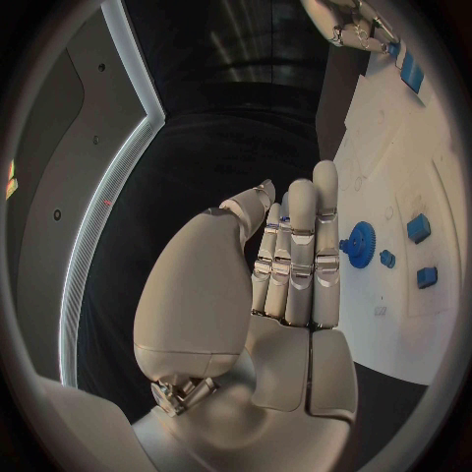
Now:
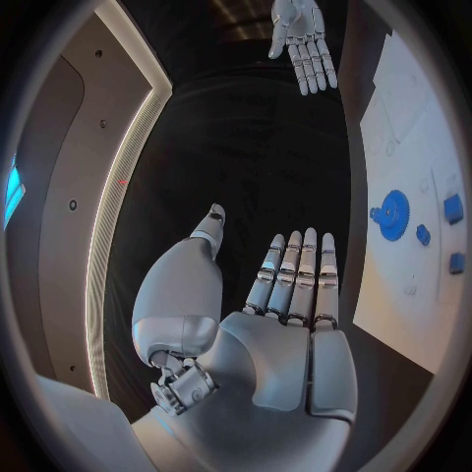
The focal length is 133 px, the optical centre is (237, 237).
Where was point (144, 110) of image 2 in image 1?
[136, 135]
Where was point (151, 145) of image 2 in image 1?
[140, 170]
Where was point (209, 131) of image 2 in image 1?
[196, 165]
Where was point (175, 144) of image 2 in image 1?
[162, 173]
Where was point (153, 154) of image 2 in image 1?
[141, 180]
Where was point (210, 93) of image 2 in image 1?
[200, 129]
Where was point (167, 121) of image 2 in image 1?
[157, 149]
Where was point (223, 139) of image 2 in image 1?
[208, 174]
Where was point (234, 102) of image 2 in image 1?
[221, 140]
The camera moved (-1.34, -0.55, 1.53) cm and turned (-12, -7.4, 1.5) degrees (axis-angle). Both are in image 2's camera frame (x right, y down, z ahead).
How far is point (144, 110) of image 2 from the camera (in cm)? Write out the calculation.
Match in image 1: (136, 135)
Lens distortion: too large to triangulate
Estimated depth ~ 93.3 cm
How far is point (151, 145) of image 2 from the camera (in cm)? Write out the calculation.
Match in image 1: (140, 170)
Lens distortion: too large to triangulate
Estimated depth ~ 100.9 cm
